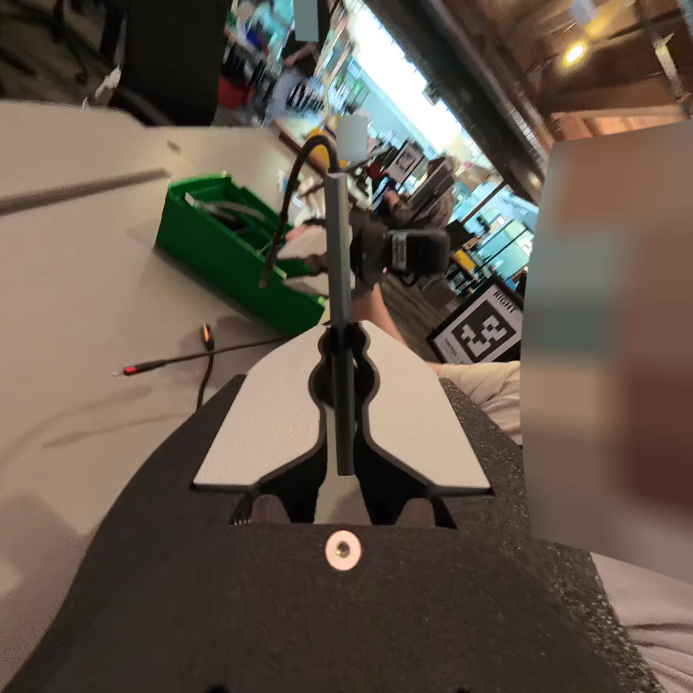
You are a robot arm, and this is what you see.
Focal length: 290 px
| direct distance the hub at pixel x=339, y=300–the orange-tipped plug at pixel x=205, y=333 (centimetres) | 33 |
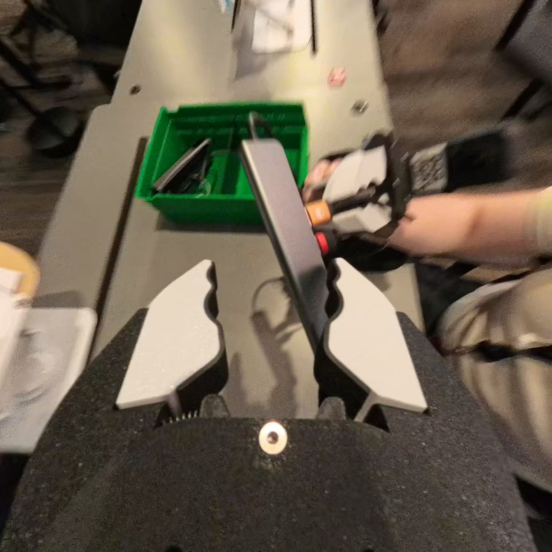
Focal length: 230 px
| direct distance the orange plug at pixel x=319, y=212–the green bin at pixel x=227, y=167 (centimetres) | 35 |
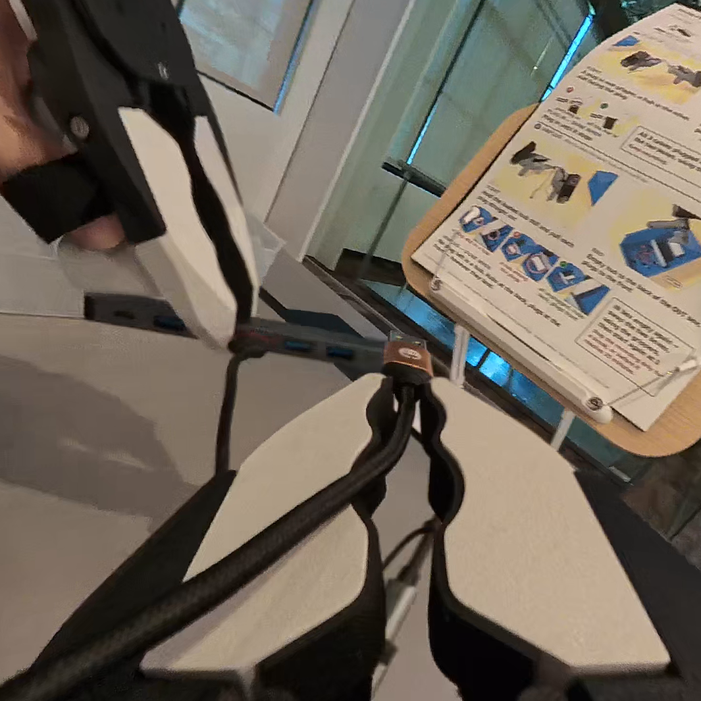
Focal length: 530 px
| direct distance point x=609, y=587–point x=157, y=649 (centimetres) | 6 |
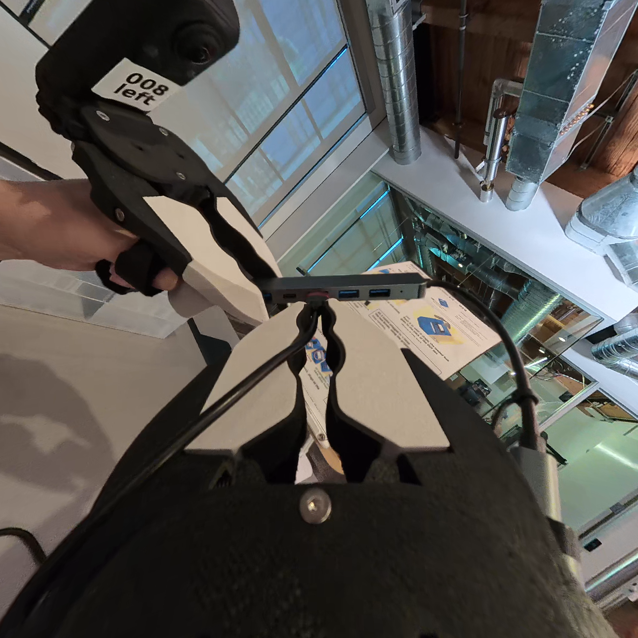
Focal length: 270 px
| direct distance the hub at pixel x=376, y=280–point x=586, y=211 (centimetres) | 292 |
